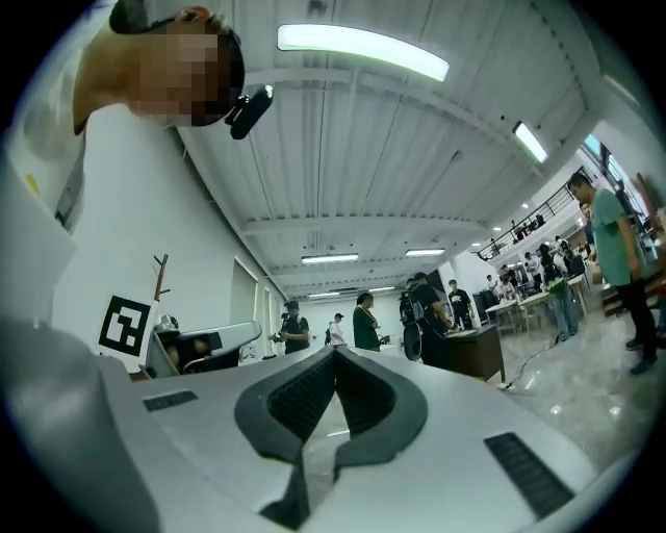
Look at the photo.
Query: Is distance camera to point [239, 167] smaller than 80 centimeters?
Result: No
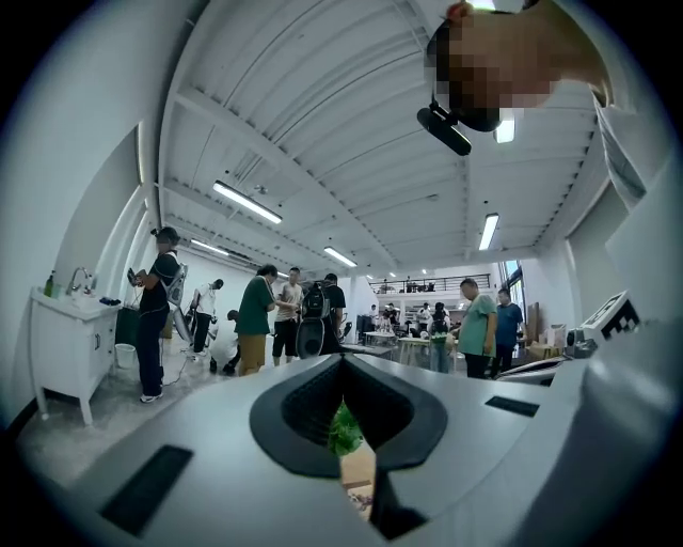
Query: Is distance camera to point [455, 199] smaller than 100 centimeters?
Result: No
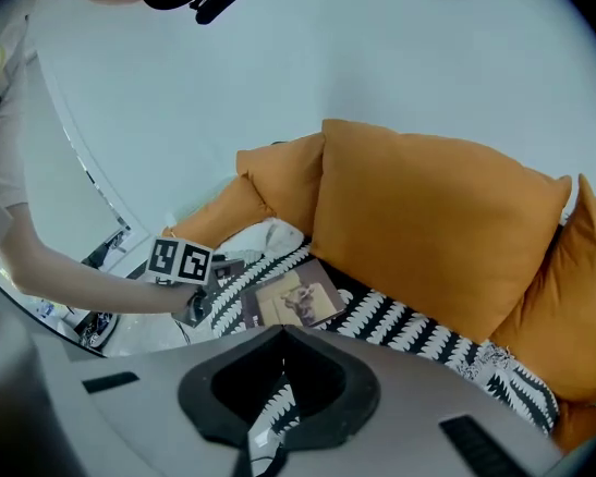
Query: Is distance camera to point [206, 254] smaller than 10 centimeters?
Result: No
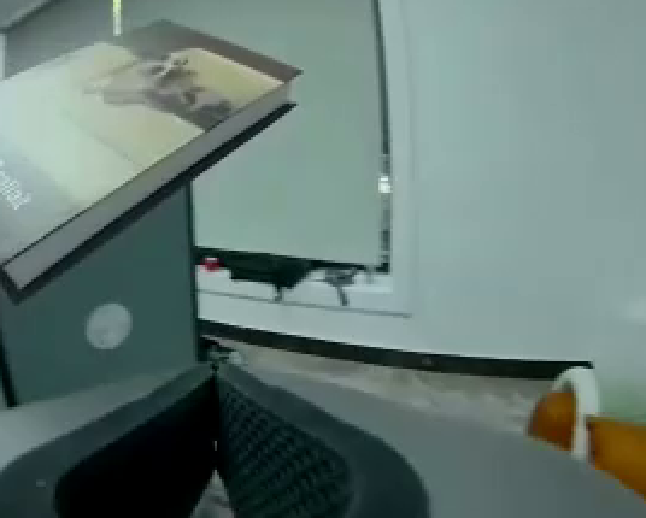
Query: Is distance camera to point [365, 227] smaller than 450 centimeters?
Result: Yes
